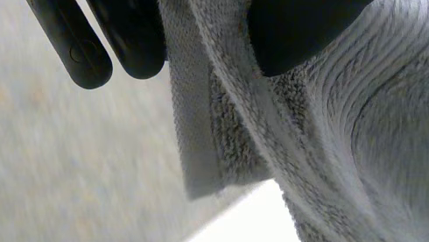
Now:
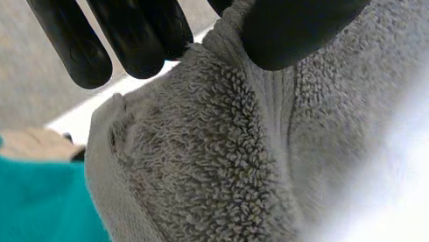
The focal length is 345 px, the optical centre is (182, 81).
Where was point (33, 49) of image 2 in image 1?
[115, 202]
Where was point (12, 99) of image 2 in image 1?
out of view
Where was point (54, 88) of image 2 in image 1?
[137, 241]
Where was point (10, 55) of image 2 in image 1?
[93, 211]
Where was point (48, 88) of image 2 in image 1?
out of view
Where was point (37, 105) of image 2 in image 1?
out of view
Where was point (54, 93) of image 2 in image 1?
out of view
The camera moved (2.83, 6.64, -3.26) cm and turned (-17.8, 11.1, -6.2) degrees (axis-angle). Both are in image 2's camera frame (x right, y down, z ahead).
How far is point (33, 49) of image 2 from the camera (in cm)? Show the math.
In image 1: (115, 202)
Lens distortion: small
With the camera's turn undone = (115, 202) rotated by (17.8, -11.1, 6.2) degrees = (40, 82)
Shift in y = 82 − 49 = 33 px
Pixels from centre = 82 − 81 = 1 px
Depth = (focal length × move down − pixels from centre × move ahead) ÷ shift = (345 × 6.64 − 1 × (-3.26)) ÷ 33 = (2290.8 − (-3.26)) ÷ 33 = 2294.06 ÷ 33 = 69.5 cm
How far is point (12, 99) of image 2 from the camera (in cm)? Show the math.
In image 1: out of view, so can't triangulate
Depth by eye ≈ 70.3 cm
